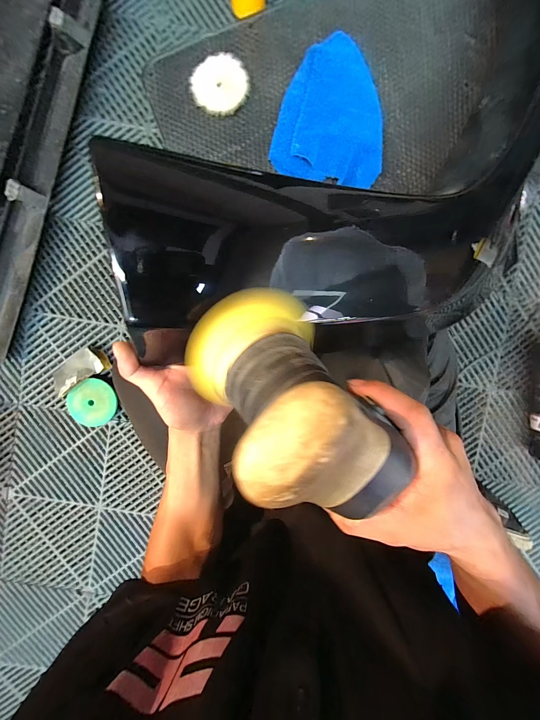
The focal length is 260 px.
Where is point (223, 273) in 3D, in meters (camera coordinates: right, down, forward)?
(-0.078, -0.144, 0.434)

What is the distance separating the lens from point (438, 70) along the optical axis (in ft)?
1.63

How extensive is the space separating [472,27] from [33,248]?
93.3cm

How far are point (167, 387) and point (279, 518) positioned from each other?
0.811 feet

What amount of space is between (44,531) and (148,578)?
19.44 inches

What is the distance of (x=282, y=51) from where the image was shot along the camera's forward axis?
49.3 cm

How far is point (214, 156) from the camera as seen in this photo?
0.51 meters

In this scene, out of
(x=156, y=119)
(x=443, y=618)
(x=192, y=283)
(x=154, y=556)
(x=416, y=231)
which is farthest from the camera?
(x=156, y=119)

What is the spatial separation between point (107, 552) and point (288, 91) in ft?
3.35

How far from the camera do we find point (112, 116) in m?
0.51

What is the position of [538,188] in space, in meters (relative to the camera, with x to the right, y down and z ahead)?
(0.551, -0.352, 0.534)

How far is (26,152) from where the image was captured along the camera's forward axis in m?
0.50

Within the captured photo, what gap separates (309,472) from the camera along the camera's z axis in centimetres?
9.9

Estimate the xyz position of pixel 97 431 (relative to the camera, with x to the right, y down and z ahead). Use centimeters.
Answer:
(-36.8, 15.3, 55.6)

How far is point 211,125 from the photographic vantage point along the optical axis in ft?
1.65

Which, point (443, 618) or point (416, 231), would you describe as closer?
point (443, 618)

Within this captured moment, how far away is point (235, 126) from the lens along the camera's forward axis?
50.3cm

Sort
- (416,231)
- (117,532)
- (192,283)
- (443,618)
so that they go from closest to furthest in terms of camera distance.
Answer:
(443,618)
(192,283)
(416,231)
(117,532)

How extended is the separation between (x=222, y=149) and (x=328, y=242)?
0.45 m

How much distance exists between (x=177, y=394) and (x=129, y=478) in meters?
0.46

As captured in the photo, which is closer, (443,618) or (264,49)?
(443,618)

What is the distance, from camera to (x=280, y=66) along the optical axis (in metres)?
0.49

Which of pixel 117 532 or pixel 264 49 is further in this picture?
pixel 117 532
